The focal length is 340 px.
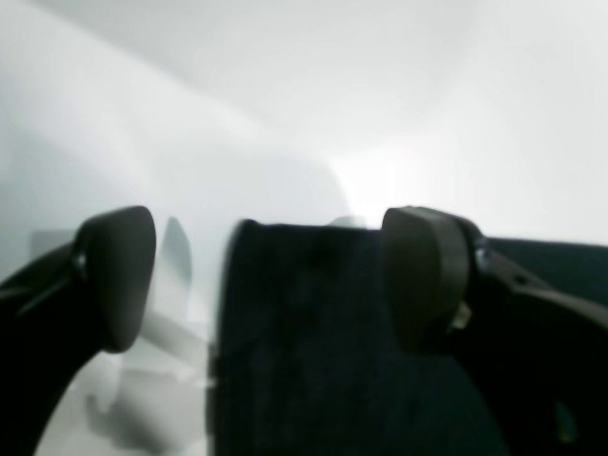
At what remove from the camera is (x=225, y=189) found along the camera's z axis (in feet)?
0.46

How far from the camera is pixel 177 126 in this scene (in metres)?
0.14

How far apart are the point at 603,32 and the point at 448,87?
74 millimetres

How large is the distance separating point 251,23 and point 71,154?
8.9 centimetres

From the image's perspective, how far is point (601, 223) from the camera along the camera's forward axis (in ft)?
0.54

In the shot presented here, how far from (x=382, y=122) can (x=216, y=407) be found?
0.461ft

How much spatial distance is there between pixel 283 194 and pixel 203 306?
0.191ft

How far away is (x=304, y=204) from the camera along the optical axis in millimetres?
144

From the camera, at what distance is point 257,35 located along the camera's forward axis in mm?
138

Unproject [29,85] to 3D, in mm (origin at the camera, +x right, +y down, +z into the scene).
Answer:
(-108, -56, 126)

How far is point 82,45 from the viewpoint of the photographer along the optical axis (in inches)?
5.04

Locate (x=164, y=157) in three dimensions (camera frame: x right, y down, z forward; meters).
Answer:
(-0.057, -0.029, 0.135)

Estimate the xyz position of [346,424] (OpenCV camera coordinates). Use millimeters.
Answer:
(18, 84, 148)

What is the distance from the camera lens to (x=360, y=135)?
0.15 metres

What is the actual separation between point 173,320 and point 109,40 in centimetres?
11.6

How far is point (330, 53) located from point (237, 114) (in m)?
0.05

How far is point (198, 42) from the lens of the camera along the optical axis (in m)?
0.13

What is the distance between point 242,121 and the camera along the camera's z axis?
139 mm
